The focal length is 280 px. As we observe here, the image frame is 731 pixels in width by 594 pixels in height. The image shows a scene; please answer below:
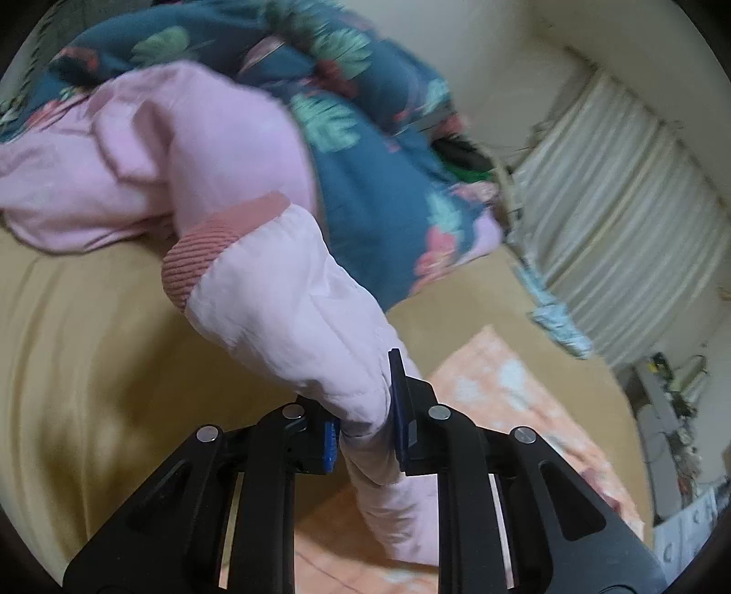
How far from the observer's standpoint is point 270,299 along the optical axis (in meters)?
0.072

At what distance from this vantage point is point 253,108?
265mm

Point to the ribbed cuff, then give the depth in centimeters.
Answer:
[206,256], 6.6 centimeters

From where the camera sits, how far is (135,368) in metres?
0.179

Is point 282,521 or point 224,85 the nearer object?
point 282,521

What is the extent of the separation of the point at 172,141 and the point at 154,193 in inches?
2.57

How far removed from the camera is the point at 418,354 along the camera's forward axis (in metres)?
0.417

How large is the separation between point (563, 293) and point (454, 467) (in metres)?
2.775

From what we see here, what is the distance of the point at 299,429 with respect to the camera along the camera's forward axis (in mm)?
77

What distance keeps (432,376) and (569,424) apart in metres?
0.438

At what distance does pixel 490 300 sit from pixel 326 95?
0.664 metres

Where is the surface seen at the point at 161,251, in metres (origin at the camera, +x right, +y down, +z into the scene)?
(-0.255, -0.050, 0.283)

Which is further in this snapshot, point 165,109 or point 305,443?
point 165,109

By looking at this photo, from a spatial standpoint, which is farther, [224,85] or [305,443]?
[224,85]

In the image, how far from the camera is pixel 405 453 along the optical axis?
0.070 m

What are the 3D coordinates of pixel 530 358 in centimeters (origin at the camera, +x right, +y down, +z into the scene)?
(42.9, 17.5, 62.6)

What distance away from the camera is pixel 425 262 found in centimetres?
44.0

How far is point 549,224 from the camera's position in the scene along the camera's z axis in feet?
6.874
